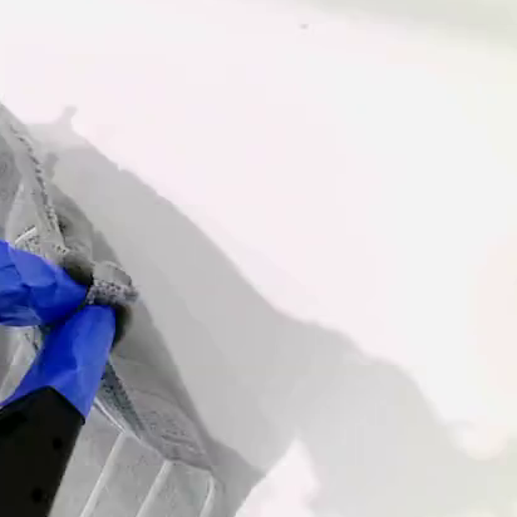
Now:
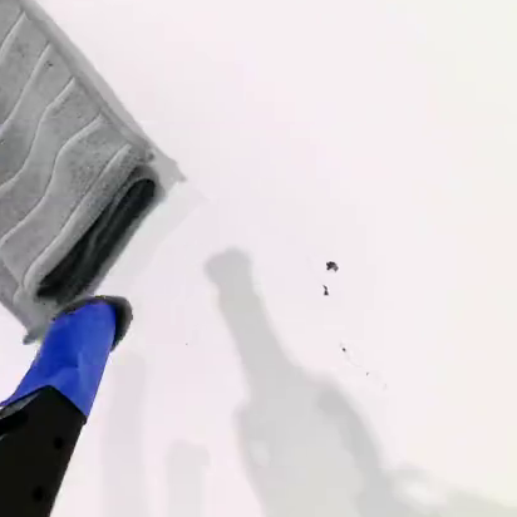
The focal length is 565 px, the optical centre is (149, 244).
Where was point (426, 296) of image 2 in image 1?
out of view
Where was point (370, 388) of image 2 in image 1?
out of view
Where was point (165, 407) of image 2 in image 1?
out of view
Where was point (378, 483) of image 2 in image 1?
out of view
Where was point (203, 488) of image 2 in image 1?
out of view
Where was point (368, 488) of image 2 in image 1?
out of view
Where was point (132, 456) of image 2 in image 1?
out of view
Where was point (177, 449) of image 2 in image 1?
out of view
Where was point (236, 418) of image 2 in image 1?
out of view
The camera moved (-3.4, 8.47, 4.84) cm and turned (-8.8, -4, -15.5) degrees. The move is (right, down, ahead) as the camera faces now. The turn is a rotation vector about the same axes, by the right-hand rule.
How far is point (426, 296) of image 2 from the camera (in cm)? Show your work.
In image 1: out of view, so can't triangulate
Depth by eye ≈ 17.7 cm
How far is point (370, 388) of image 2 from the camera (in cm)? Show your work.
In image 1: out of view, so can't triangulate
Depth by eye ≈ 18.7 cm
